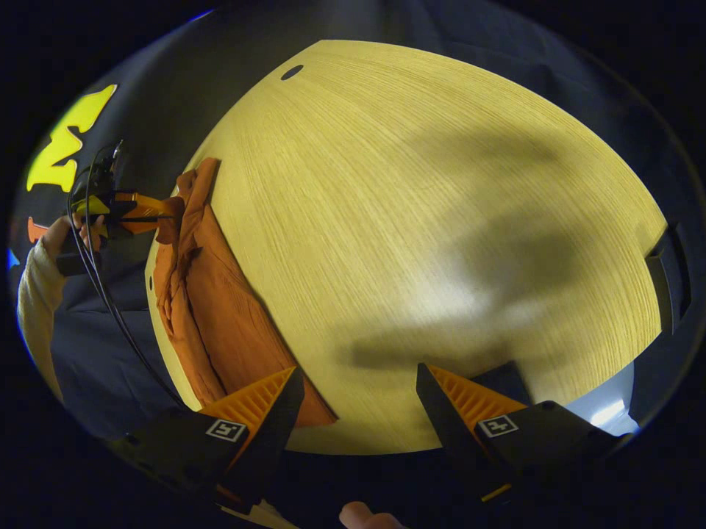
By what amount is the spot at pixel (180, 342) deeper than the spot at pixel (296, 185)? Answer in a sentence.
From the viewpoint, the spot at pixel (180, 342) is farther than the spot at pixel (296, 185) by approximately 0.171 m.
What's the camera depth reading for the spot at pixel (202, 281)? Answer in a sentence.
The spot at pixel (202, 281) has a depth from the camera of 0.317 m.
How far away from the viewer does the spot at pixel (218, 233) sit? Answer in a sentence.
The camera sees the spot at pixel (218, 233) at a depth of 0.303 m.
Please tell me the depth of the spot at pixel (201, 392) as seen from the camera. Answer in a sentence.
The estimated depth of the spot at pixel (201, 392) from the camera is 0.360 m.
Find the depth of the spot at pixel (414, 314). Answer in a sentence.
The z-distance from the camera to the spot at pixel (414, 314) is 0.155 m.
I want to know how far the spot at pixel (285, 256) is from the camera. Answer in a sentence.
The spot at pixel (285, 256) appears at a camera distance of 0.227 m.
